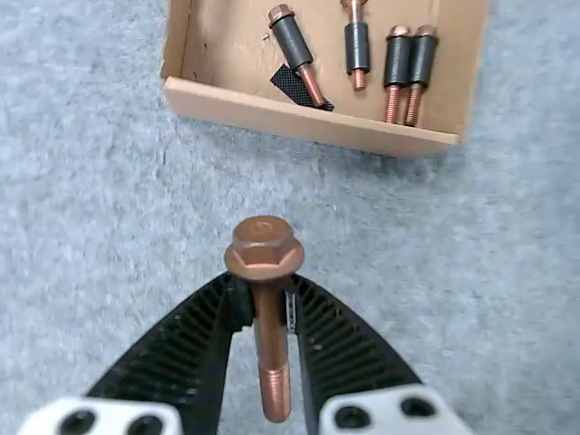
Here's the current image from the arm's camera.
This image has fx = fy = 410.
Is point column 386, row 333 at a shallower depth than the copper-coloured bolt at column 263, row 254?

No

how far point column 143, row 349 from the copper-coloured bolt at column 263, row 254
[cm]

3.8

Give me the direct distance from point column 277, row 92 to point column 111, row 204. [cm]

14.4

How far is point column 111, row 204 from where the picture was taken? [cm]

28.5

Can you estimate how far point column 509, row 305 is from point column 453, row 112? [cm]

17.1

